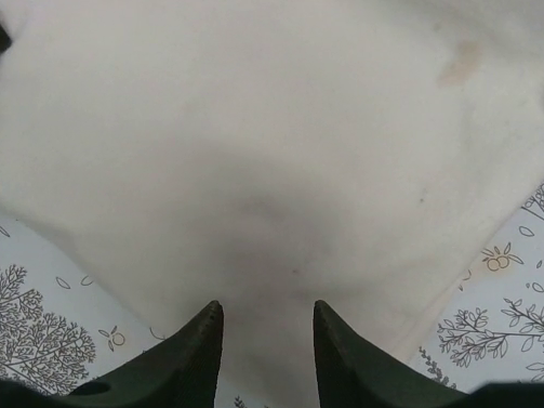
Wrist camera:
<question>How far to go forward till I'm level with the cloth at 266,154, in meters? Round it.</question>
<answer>0.05 meters</answer>
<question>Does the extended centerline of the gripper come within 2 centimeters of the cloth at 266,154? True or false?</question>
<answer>false</answer>
